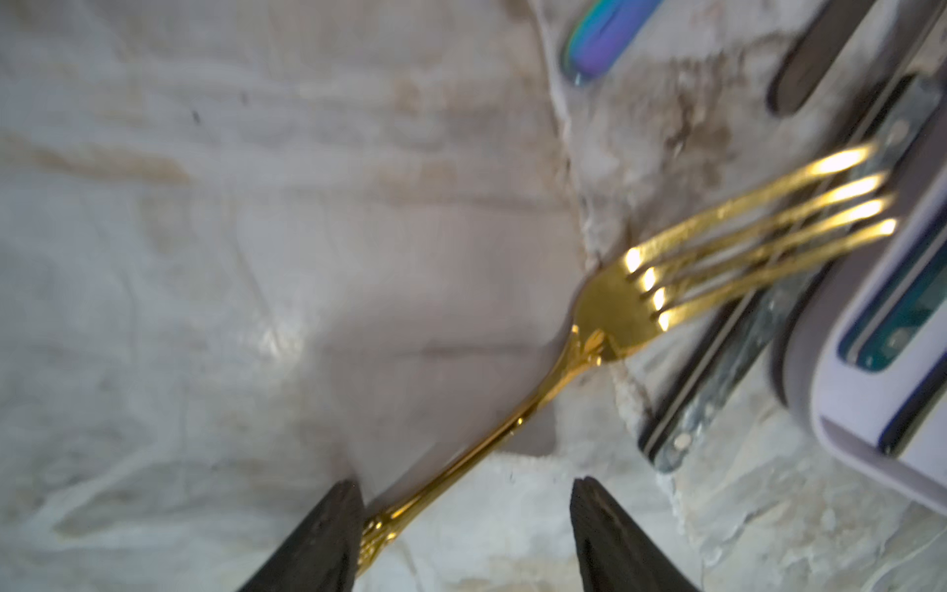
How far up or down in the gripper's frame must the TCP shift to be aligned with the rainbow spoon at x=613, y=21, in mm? up by 108
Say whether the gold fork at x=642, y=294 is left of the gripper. No
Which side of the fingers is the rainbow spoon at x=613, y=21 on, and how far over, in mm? right by 32
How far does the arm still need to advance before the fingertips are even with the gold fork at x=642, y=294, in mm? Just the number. 20
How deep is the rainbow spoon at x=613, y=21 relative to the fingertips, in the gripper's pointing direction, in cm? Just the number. 3
